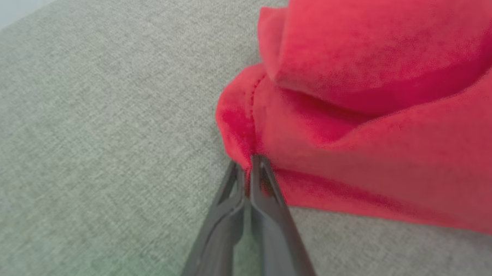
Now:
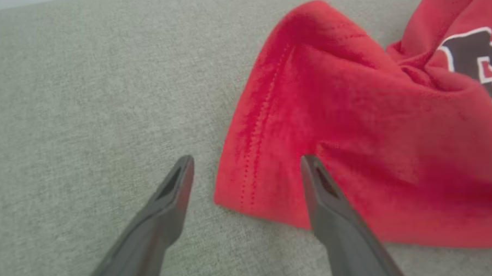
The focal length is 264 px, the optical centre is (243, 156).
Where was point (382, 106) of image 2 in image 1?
moved
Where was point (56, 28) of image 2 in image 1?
out of view
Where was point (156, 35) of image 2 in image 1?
out of view
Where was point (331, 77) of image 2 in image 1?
moved
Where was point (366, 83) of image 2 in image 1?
moved
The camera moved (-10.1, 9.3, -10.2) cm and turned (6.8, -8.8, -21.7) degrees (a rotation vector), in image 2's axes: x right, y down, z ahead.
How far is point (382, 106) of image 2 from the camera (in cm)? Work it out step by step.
Same point in image 1: it moved, so can't triangulate
Depth by eye ≈ 10.6 cm
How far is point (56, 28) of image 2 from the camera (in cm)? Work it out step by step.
Same point in image 1: out of view, so can't triangulate
Depth by eye ≈ 20.0 cm
